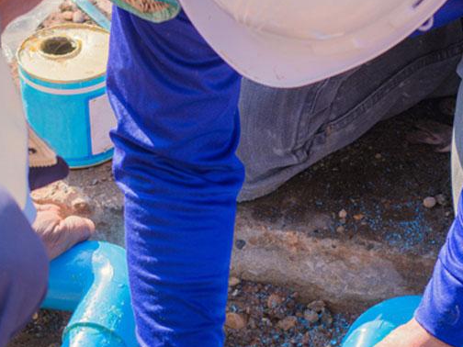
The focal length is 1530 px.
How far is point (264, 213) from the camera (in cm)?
144.6
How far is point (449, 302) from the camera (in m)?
1.181
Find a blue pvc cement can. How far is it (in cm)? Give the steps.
Position in the image: (68, 91)
Opposite edges: (55, 26), (84, 166)
Size in pixels = √((84 - 55)² + (166 - 26)²) = 143 px
Real size ≈ 13.6 cm
Distance = focal length · real size / size in pixels = 1530 · 13.6 / 143 = 145.5 cm
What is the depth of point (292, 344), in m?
1.419
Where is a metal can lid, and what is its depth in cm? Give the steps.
Position in the image: (64, 53)
Opposite edges: (18, 61), (108, 47)
Size in pixels = √((108 - 18)² + (61 - 47)²) = 91 px
Real size ≈ 8.8 cm
Distance = focal length · real size / size in pixels = 1530 · 8.8 / 91 = 148.0 cm
